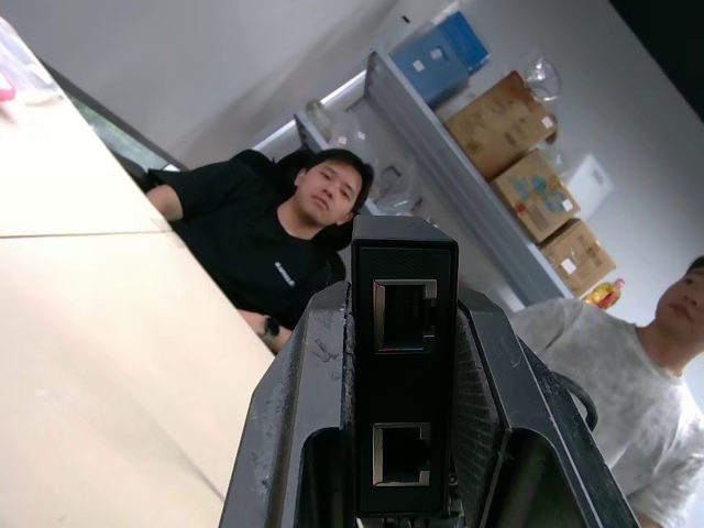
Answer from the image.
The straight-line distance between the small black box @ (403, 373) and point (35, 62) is 85.5 cm.
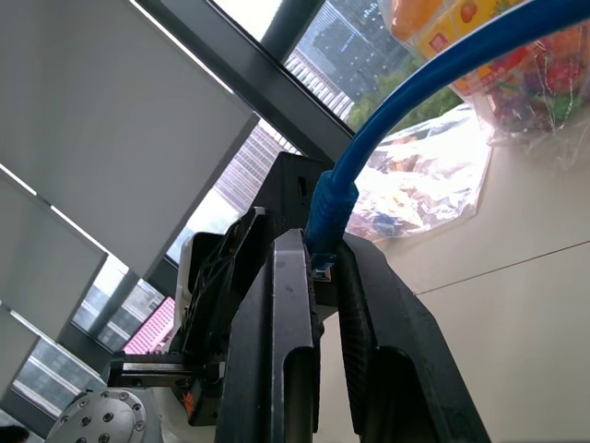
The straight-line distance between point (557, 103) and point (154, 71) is 112.1 cm.
